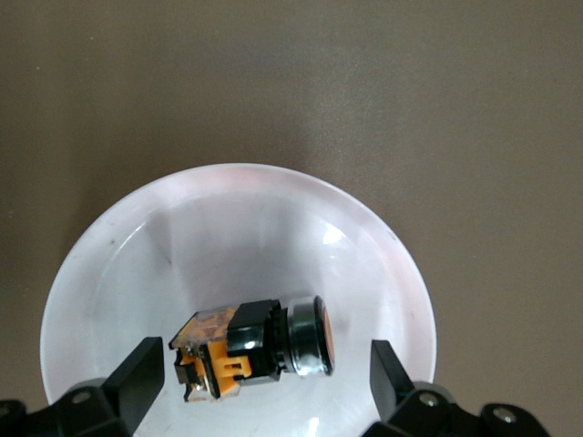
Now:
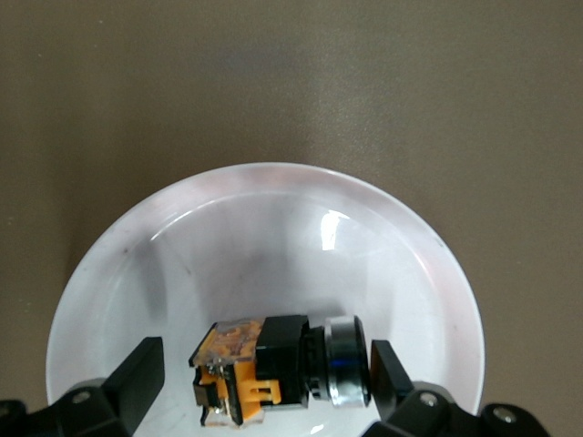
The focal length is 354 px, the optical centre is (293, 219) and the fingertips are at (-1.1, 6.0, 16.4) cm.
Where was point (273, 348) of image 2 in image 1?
[243, 328]
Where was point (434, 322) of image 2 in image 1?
[394, 310]
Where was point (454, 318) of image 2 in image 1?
[411, 307]
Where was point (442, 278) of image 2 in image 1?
[399, 270]
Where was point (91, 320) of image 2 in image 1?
[81, 304]
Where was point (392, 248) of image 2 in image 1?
[356, 244]
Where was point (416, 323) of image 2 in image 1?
[378, 311]
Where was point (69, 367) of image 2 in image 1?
[61, 348]
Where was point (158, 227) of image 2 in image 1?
[142, 220]
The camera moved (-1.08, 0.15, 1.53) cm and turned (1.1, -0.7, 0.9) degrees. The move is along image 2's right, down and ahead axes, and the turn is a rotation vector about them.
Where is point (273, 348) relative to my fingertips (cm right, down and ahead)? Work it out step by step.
In image 1: (243, 328)
Lens distortion: small
Corrected for the turn = (243, 328) rotated by (-1.1, 0.7, -0.9) degrees = (249, 336)
Parallax in x = 249 - 273 = -24 px
Pixels from centre = 249 - 293 = -44 px
Depth = (focal length * move right - pixels from centre * move ahead) / parallax = (354 * (-1.08) - (-44) * 1.53) / (-24) = (-382.32 - (-67.32)) / (-24) = -315 / (-24) = 13.1 cm
Right of the camera = (x - centre x) * depth / focal length = (273 - 293) * 13.1 / 354 = -0.7 cm
Down from the camera = (y - centre y) * depth / focal length = (348 - 219) * 13.1 / 354 = 4.8 cm
Offset = (right, down, depth) - fingertips = (-0.7, 4.8, 13.1) - (-1.1, 6.0, 16.4) = (0.4, -1.2, -3.3) cm
Is that point where the fingertips would close? maybe
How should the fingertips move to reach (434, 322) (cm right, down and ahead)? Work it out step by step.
In image 1: (394, 310)
Lens distortion: small
Corrected for the turn = (394, 310) rotated by (-1.1, 0.7, -0.9) degrees = (401, 316)
Parallax in x = 401 - 434 = -33 px
Pixels from centre = 401 - 293 = 108 px
Depth = (focal length * move right - pixels from centre * move ahead) / parallax = (354 * (-1.08) - 108 * 1.53) / (-33) = (-382.32 - 165.24) / (-33) = -547.56 / (-33) = 16.6 cm
Right of the camera = (x - centre x) * depth / focal length = (434 - 293) * 16.6 / 354 = 6.6 cm
Down from the camera = (y - centre y) * depth / focal length = (322 - 219) * 16.6 / 354 = 4.8 cm
Offset = (right, down, depth) - fingertips = (6.6, 4.8, 16.6) - (-1.1, 6.0, 16.4) = (7.7, -1.2, 0.2) cm
Is that point where the fingertips would close? no
